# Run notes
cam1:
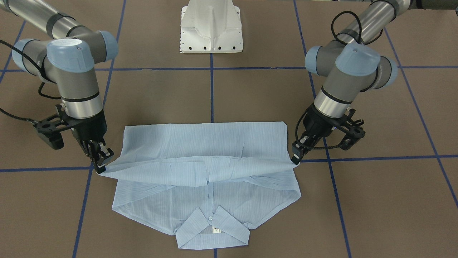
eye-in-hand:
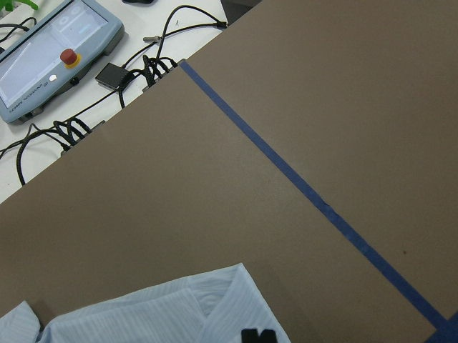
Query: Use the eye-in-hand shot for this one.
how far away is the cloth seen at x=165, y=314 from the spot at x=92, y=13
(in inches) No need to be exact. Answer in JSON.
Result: {"result_in": 25}
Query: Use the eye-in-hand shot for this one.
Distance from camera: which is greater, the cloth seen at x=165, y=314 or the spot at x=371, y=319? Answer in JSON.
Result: {"result": "cloth seen at x=165, y=314"}
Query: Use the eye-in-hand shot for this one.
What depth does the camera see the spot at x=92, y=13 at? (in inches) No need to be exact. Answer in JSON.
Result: {"result_in": 27}
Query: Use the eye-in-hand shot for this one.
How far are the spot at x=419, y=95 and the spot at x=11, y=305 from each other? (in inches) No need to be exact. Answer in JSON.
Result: {"result_in": 19}
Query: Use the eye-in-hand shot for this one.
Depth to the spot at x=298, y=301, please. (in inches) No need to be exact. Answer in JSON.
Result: {"result_in": 11}
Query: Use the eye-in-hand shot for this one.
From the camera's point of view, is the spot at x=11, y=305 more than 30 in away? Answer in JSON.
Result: {"result": false}
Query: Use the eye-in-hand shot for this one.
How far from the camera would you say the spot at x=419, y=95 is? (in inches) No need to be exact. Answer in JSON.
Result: {"result_in": 13}
